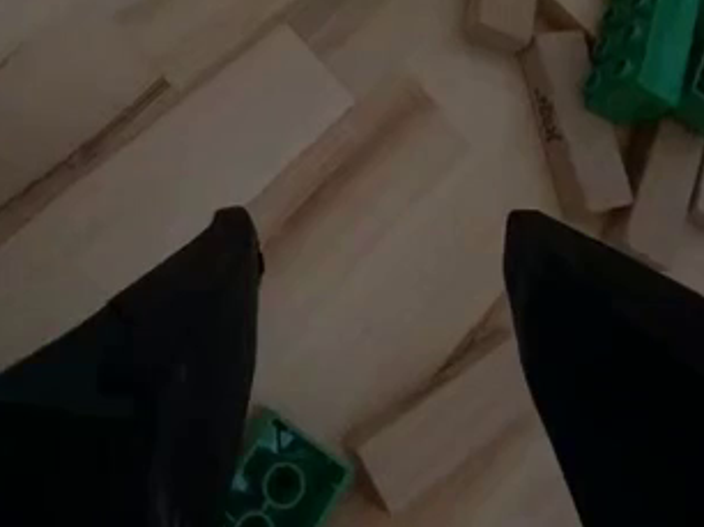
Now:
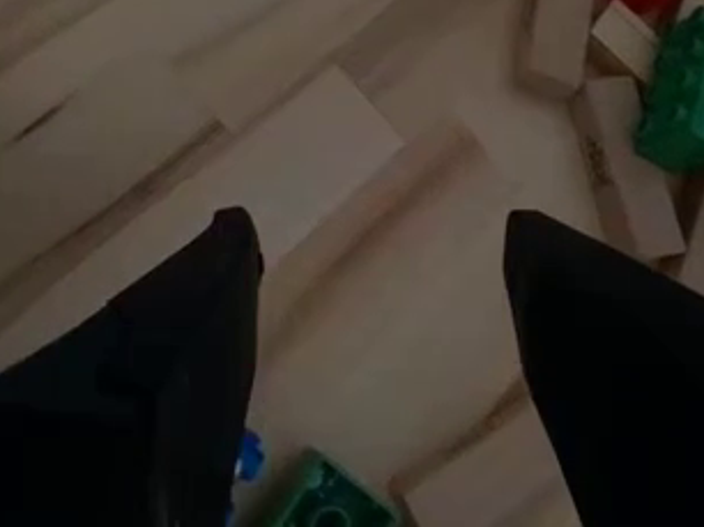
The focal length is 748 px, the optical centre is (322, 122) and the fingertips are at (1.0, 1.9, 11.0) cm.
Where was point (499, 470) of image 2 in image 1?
[454, 422]
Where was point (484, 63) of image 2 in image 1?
[434, 16]
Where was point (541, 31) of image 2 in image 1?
out of view
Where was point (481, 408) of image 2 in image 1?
[434, 362]
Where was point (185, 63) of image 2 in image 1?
[131, 19]
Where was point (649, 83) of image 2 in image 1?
[598, 38]
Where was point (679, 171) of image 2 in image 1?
[627, 124]
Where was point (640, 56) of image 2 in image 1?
[590, 10]
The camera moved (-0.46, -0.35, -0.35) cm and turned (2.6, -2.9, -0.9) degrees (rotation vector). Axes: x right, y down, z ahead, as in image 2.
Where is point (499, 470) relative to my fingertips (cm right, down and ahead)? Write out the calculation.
Match in image 1: (454, 422)
Lens distortion: small
Corrected for the turn = (454, 422) rotated by (-2.6, 2.9, 0.9) degrees = (491, 468)
Disparity in x = 491 - 499 = -8 px, too small to triangulate
Depth by eye ≈ 26.8 cm
Right of the camera = (x - centre x) * depth / focal length = (499 - 322) * 26.8 / 748 = 6.3 cm
Down from the camera = (y - centre y) * depth / focal length = (470 - 122) * 26.8 / 748 = 12.5 cm
From the fingertips = (right, down, depth) - fingertips = (6.3, 12.5, 26.8) - (1.0, 1.9, 11.0) = (5.3, 10.6, 15.8) cm
Between the fingers? no
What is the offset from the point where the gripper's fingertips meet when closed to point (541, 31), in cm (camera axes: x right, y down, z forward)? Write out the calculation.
Match in image 1: out of view, so can't triangulate
Depth by eye ≈ 30.9 cm
Right of the camera = (x - centre x) * depth / focal length = (541 - 322) * 30.9 / 748 = 9.0 cm
Down from the camera = (y - centre y) * depth / focal length = (31 - 122) * 30.9 / 748 = -3.8 cm
From the fingertips = (right, down, depth) - fingertips = (9.0, -3.8, 30.9) - (1.0, 1.9, 11.0) = (8.0, -5.7, 19.9) cm
Between the fingers? no
